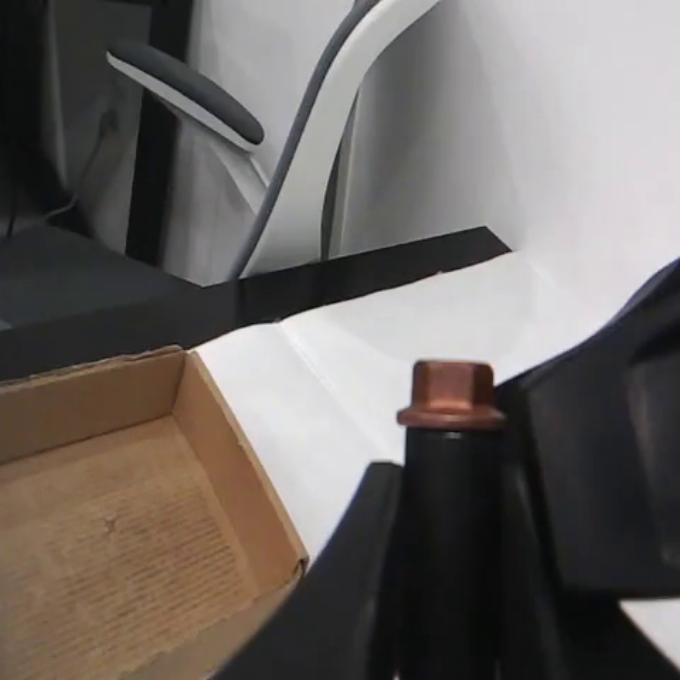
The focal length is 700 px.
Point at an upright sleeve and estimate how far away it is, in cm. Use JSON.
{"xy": [449, 533], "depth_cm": 9.7}
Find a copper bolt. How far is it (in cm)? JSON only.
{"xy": [446, 393], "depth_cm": 10.5}
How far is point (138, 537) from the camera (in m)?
0.352
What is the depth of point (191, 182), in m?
1.089
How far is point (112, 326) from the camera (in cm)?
47.5
